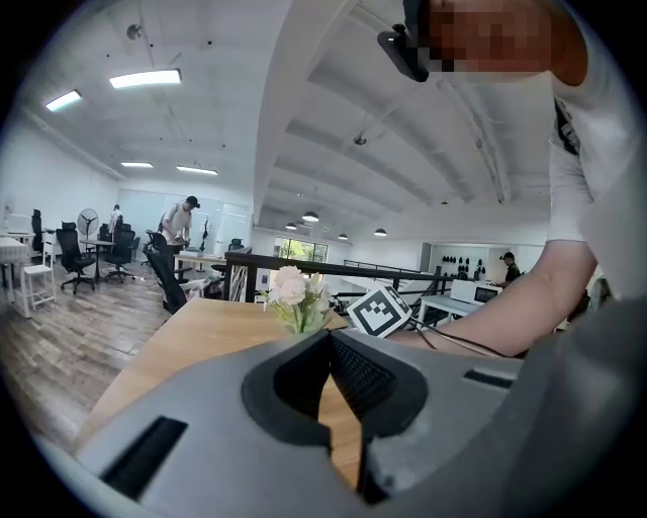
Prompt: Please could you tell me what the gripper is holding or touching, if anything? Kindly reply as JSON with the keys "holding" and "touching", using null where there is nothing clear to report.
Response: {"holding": null, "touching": null}

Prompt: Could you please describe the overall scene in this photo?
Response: This is a fisheye view of a bright, open office or workshop with white walls, a wood-look floor, desks and black office chairs. In the foreground, a grey and black gripper is over a wooden table, with pale flowers just beyond it and a person's arm reaching in from the right. A few other people can be seen further back in the room.

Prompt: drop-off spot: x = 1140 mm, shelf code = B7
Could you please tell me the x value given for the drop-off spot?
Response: The x value given for the drop-off spot is 1140 mm.

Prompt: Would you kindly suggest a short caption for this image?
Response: Gripper's view of a bright, open workspace

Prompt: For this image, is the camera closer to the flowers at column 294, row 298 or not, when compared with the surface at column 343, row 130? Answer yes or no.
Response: yes

